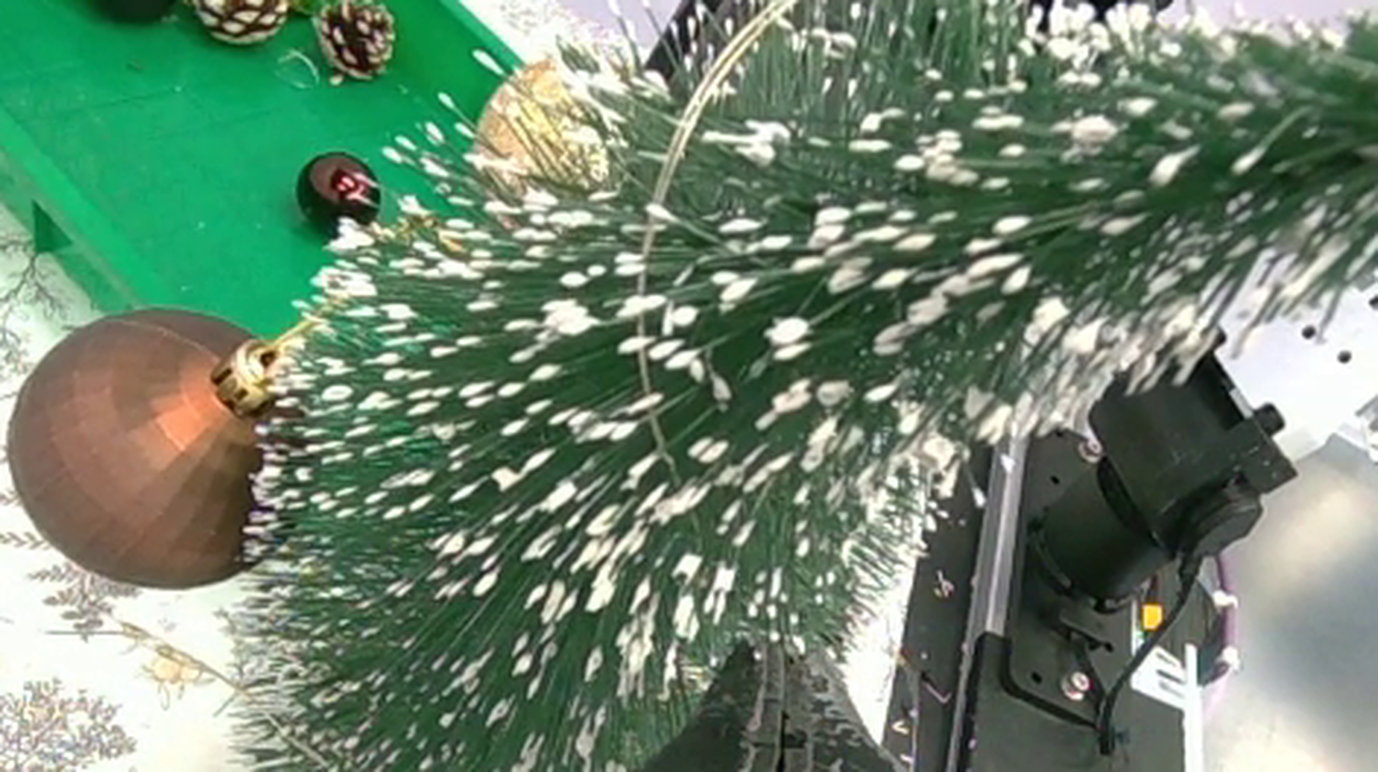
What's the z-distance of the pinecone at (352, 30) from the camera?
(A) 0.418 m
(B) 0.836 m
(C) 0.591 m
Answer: C
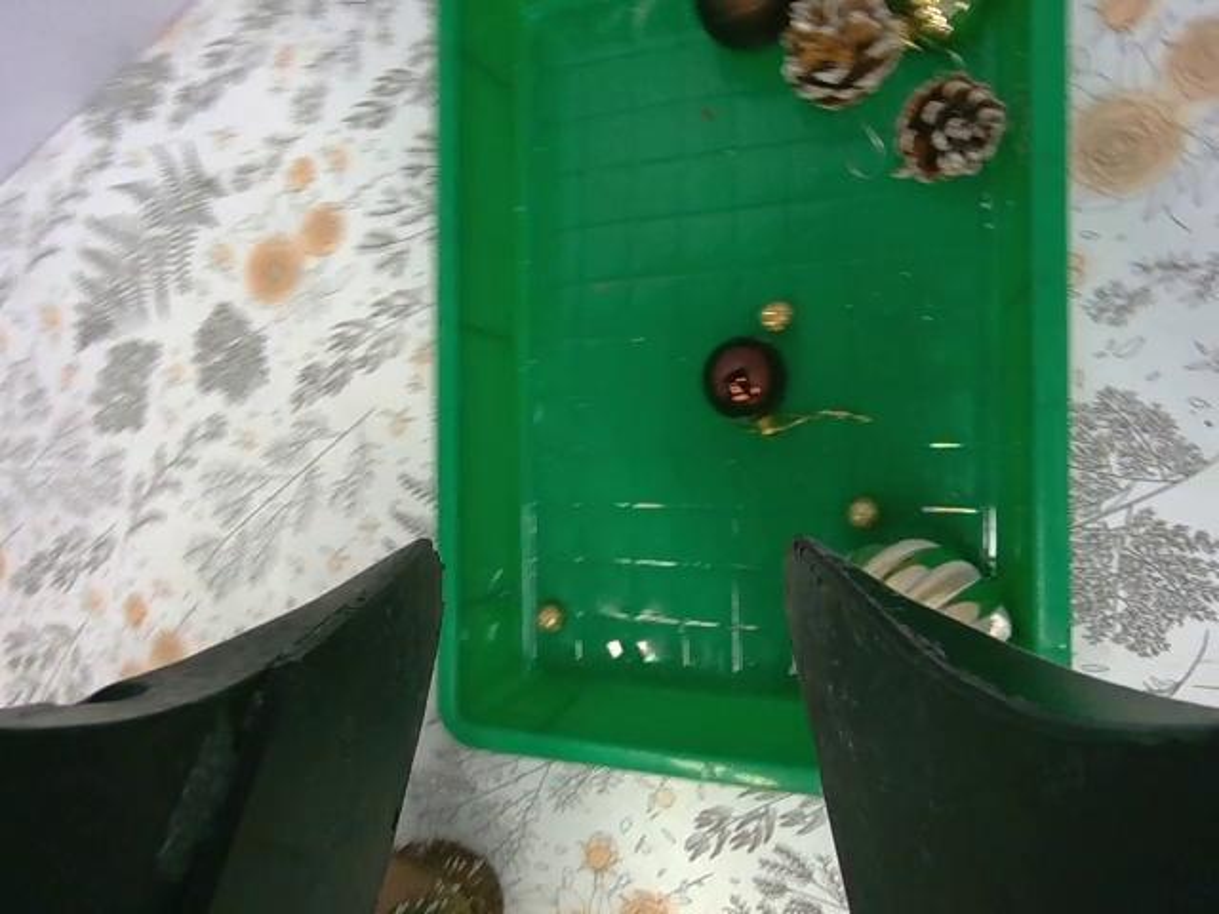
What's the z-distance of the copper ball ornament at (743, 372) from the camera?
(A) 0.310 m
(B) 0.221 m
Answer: A
